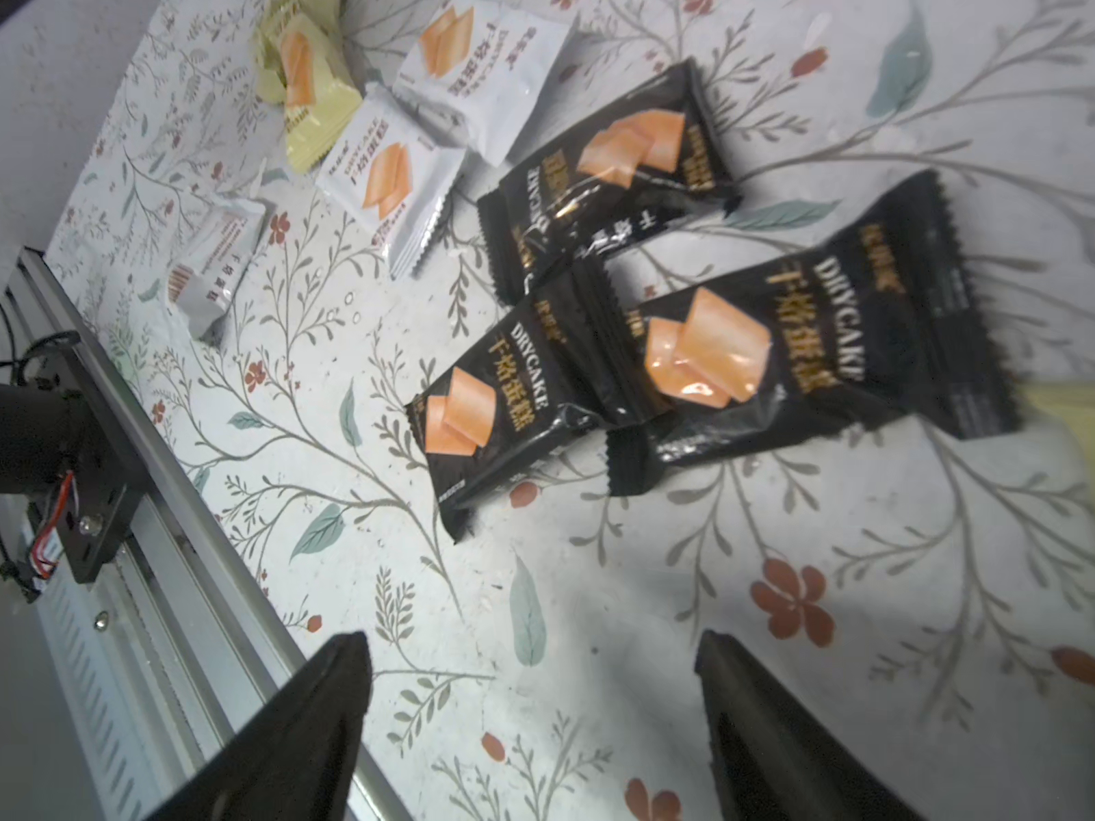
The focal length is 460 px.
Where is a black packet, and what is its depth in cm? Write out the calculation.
Location: (552, 209)
Endpoints: (482, 231), (715, 132)
Apparent span = √((715 − 482)² + (231 − 132)²) = 253 px
Physical span ≈ 8.1 cm
Depth = focal length × physical span ÷ apparent span = 460 × 8.1 ÷ 253 = 14.7 cm
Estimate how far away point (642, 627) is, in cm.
12.8
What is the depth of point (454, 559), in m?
0.16
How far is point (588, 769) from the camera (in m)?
0.13
